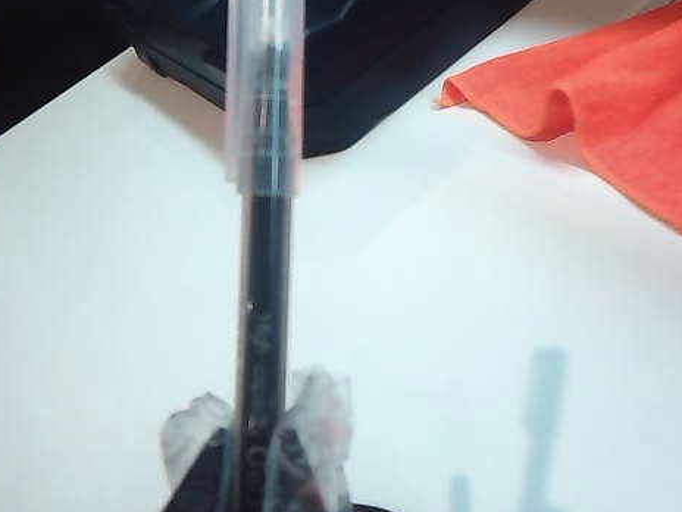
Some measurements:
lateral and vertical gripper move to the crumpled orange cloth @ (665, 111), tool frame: Right: 18.8cm / down: 7.3cm.
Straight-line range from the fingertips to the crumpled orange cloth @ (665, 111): 33.5cm.
